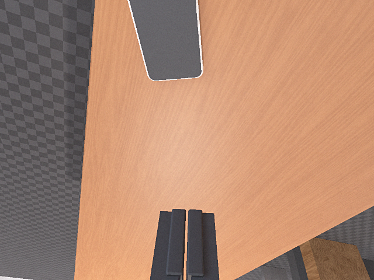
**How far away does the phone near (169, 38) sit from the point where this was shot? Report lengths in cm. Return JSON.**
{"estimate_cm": 29.3}

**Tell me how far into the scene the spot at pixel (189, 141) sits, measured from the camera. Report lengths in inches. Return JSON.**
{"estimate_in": 17.1}

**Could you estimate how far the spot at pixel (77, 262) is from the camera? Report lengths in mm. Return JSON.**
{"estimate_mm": 952}

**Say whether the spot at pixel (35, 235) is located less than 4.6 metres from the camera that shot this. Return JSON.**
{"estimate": true}

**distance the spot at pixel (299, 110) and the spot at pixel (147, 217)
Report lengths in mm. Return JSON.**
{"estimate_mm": 456}

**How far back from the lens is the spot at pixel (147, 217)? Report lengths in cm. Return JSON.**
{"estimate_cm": 65.3}

